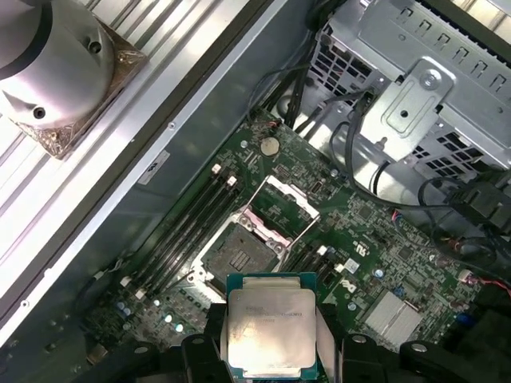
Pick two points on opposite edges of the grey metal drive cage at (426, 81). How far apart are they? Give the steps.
Actual size ≈ 11.9 cm
Endpoints: (383, 147), (460, 30)
Apparent size = √((460 - 383)² + (147 - 30)²) = 140 px
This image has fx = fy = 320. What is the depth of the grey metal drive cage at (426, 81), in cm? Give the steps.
Distance = focal length · actual size / apparent size = 320 · 11.9 / 140 = 27.2 cm
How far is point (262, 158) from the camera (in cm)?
34.1
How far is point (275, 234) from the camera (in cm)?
32.2
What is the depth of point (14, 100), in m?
0.311
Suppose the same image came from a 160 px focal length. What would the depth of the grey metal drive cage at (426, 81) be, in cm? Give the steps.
Distance = focal length · actual size / apparent size = 160 · 11.9 / 140 = 13.6 cm
